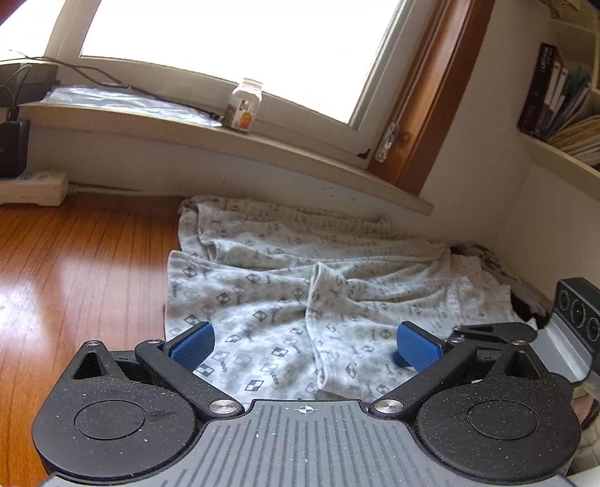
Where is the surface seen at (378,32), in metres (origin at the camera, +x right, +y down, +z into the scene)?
(0.162, -0.486, 0.468)

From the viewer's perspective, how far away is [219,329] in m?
0.194

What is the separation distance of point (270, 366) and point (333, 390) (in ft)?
0.150

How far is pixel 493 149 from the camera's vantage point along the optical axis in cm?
62.9

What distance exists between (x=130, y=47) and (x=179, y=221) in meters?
0.349

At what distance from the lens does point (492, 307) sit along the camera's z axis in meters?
0.497

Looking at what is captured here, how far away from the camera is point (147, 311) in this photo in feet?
0.590

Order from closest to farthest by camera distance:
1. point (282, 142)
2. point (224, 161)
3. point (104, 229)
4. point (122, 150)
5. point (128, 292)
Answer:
point (128, 292) → point (104, 229) → point (122, 150) → point (224, 161) → point (282, 142)

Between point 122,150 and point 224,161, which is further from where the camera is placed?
point 224,161

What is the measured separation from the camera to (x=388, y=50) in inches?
18.77

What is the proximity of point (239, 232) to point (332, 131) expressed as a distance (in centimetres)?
32.8

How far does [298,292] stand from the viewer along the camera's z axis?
0.260 metres

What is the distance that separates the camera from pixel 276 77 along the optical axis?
45.6 centimetres

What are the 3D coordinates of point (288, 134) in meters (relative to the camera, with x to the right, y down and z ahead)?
(-0.033, -0.220, 0.499)

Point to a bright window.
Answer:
(233, 49)

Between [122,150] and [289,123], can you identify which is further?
[289,123]

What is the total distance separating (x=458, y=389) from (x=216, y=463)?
60 millimetres

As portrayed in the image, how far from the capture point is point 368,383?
19.2 centimetres
